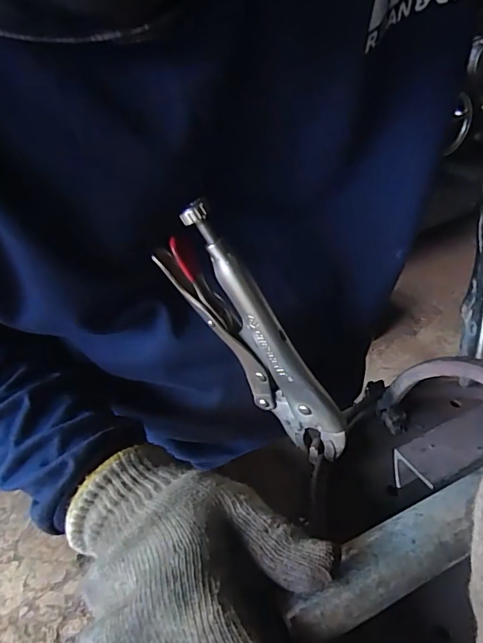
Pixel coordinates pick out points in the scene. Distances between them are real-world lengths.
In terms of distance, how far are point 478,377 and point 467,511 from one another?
0.230 ft

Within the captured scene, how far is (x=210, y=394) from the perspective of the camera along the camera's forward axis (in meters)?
0.301

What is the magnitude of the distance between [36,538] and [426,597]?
46.18 inches

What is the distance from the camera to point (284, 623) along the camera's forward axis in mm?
195

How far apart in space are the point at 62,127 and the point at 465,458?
22.3 cm

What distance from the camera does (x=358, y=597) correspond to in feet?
0.669

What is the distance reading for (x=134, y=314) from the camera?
25.3 centimetres

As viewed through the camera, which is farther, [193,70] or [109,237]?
[109,237]

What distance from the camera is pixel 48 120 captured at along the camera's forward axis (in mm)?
174

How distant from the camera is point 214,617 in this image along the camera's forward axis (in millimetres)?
186

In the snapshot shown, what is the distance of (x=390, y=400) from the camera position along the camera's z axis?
317 mm

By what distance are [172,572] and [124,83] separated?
0.209 m

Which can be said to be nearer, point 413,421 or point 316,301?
point 316,301

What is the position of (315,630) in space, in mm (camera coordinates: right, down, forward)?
(33, 138, 196)

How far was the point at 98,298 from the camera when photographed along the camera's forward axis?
0.761 feet

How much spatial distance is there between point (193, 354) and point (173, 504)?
0.089 metres

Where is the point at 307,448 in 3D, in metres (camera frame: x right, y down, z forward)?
(0.044, 0.086, 0.297)

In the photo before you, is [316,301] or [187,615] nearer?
[187,615]

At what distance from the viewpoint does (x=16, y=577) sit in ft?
3.449

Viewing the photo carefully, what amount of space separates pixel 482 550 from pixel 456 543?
9.2cm

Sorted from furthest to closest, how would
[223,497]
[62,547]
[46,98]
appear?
1. [62,547]
2. [223,497]
3. [46,98]

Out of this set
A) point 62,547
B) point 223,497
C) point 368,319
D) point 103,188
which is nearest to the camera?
point 103,188

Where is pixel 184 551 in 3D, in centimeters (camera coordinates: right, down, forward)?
(-2.7, 10.7, 20.4)
